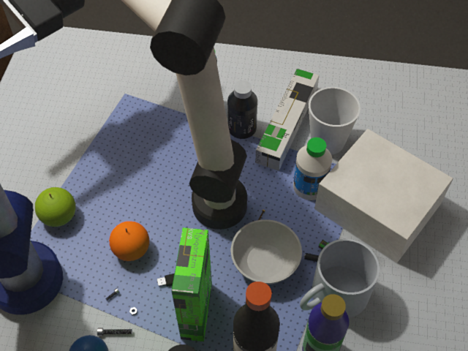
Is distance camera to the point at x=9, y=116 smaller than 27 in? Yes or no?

no

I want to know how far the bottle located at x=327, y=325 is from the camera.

33.4 in.

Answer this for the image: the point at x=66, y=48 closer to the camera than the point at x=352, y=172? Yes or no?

no

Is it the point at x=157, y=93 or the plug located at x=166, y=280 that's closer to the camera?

The plug located at x=166, y=280 is closer.

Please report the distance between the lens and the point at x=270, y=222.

Maybe 41.2 in.

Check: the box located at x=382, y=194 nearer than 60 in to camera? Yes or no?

yes

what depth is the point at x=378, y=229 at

I'd say 40.1 in.

